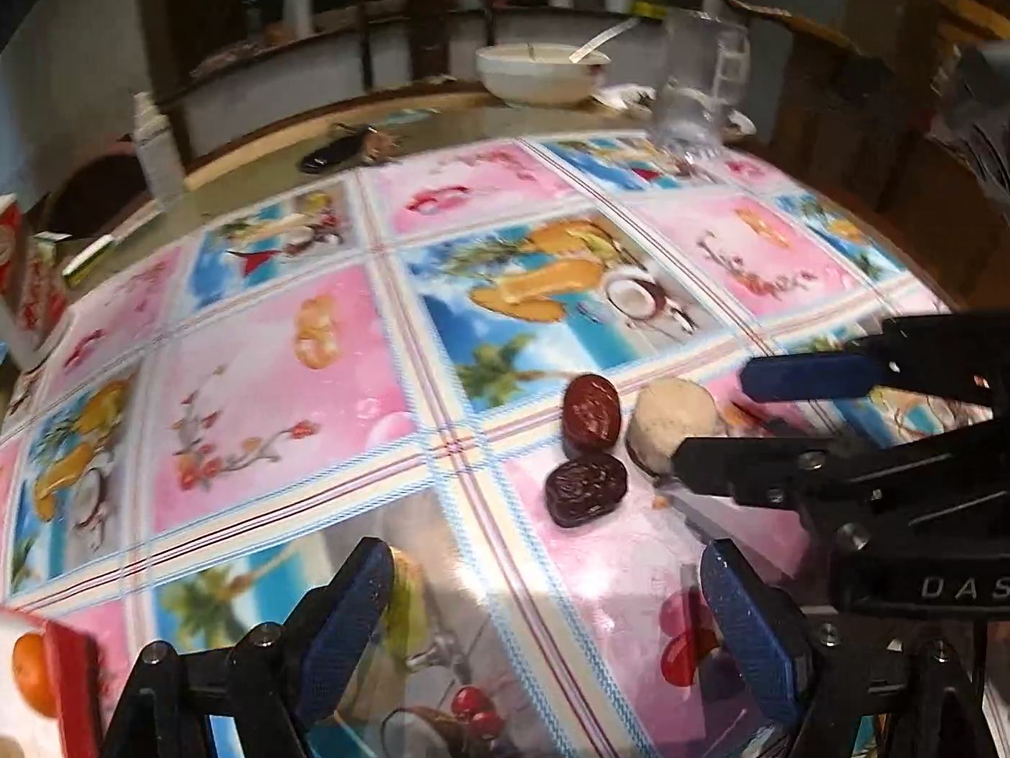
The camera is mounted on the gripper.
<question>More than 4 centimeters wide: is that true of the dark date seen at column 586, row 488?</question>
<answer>no</answer>
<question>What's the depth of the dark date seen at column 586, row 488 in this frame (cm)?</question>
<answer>The camera is 13.3 centimeters from the dark date seen at column 586, row 488.</answer>
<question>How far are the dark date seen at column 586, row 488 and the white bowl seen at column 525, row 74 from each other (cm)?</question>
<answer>approx 52.9 centimeters</answer>
